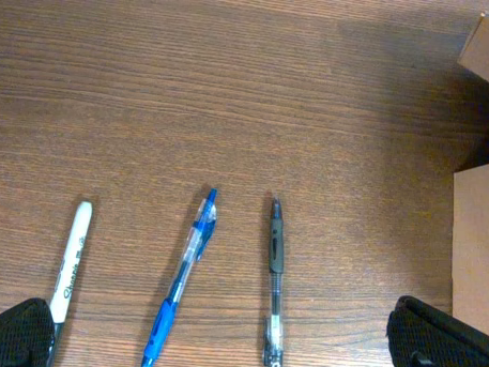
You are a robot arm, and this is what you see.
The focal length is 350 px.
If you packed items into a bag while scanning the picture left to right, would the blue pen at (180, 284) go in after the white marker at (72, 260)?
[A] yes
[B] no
[A] yes
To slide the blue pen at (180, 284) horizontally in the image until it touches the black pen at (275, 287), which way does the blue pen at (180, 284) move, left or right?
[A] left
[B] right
[B] right
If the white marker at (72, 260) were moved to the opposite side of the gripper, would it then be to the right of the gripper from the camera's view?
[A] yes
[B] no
[A] yes
